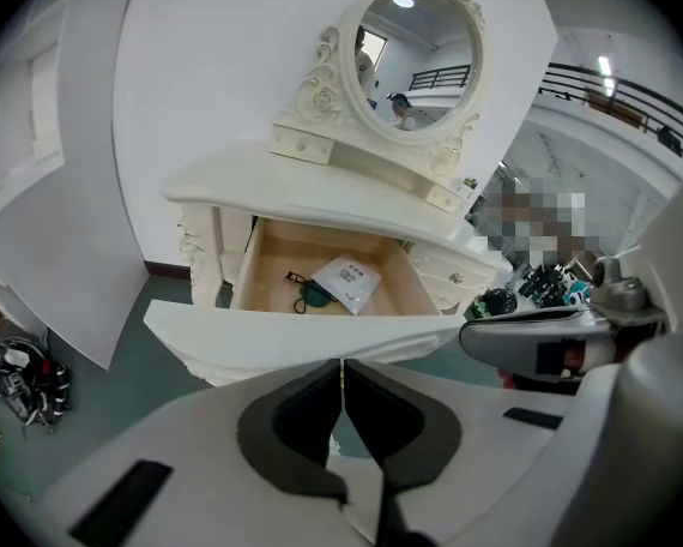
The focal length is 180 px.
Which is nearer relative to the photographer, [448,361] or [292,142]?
[292,142]

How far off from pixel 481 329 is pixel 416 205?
495 mm

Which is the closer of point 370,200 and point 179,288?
point 370,200

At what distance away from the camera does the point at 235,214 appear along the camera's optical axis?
29.1 centimetres

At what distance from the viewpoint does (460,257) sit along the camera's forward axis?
42.6 centimetres

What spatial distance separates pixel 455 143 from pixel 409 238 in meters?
0.573

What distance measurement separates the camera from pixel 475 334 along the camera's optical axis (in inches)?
4.40

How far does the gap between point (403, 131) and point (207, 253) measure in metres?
0.688

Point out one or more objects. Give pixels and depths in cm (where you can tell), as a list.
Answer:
- oval mirror (419, 38)
- drawer (322, 283): 32.7 cm

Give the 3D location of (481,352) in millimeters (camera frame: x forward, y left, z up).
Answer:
(106, -101, -57)

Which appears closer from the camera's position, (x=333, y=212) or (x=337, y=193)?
(x=333, y=212)

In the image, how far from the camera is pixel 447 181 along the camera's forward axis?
0.667 metres

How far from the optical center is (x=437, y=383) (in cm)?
6.6

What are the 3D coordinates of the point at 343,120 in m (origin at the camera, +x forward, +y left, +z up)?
(0.473, -0.007, 0.487)

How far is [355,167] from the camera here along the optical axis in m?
0.584

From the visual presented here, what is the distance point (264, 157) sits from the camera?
0.381 metres

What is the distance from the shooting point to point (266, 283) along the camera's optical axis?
30.1 cm

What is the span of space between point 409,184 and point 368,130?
0.267 m
